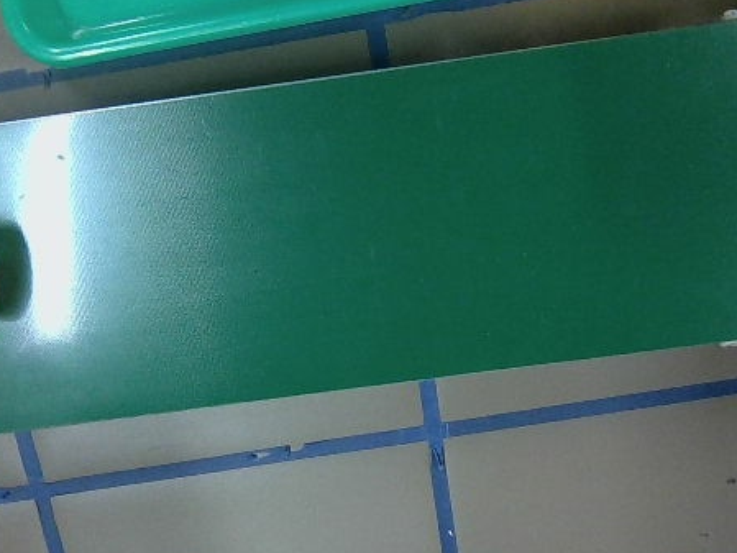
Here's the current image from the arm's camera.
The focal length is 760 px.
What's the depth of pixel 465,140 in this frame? It's about 353 mm away.
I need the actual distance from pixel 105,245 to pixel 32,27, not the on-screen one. It's about 123 mm.
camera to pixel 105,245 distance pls It's 366 mm away.
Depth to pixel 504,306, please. Close to 366 mm.
